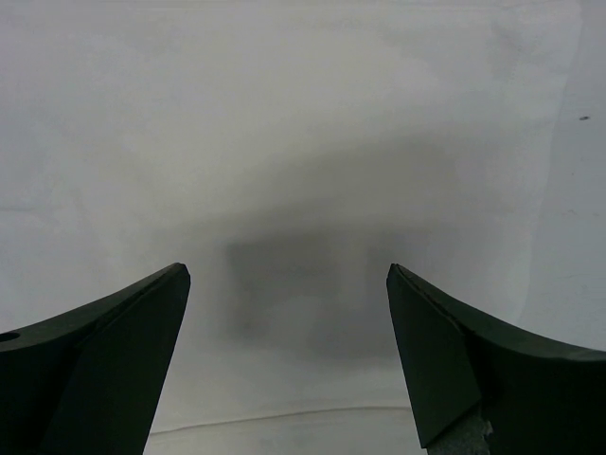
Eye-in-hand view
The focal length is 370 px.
How much larger is the depth of the spot at (426, 274) than that of the spot at (222, 35)?
[1] 1.3 inches
[2] 0.6 inches
=> [1]
How far does the spot at (366, 185) lie from the point of view of this shot?
[1] 2.6 inches
[2] 7.4 inches
[3] 4.4 inches
=> [2]
Need the farther of the spot at (209, 108) and the spot at (215, 436) from the camera.
[1] the spot at (215, 436)
[2] the spot at (209, 108)
=> [1]
dist the spot at (495, 427) to the spot at (366, 185)?
[1] 5.3 inches
[2] 8.8 inches
=> [1]
